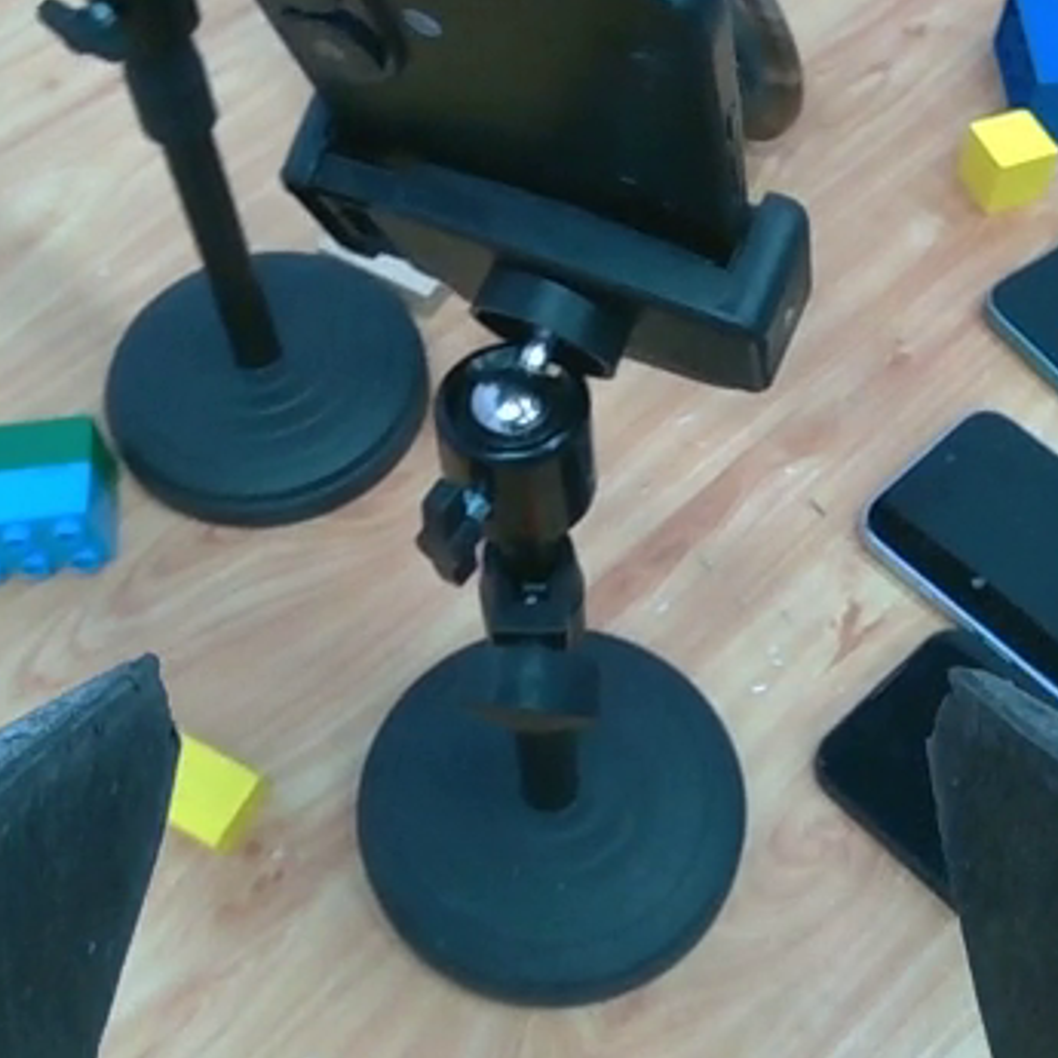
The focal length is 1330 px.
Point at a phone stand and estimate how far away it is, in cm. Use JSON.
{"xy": [265, 372], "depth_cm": 45.1}
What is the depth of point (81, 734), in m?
0.119
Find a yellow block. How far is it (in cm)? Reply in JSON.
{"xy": [1004, 164], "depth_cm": 49.3}
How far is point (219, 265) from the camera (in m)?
0.412
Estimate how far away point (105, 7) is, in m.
0.328
